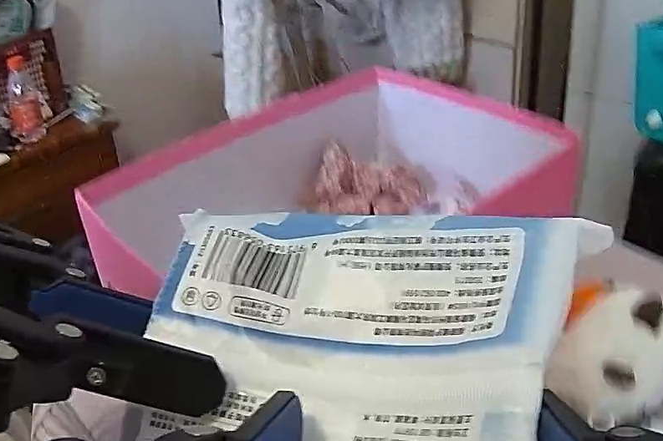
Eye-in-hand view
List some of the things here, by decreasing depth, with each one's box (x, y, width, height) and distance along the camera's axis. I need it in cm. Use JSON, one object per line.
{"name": "plastic bottle", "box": [7, 54, 39, 89], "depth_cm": 105.0}
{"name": "pink storage box", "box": [77, 68, 502, 232], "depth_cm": 47.1}

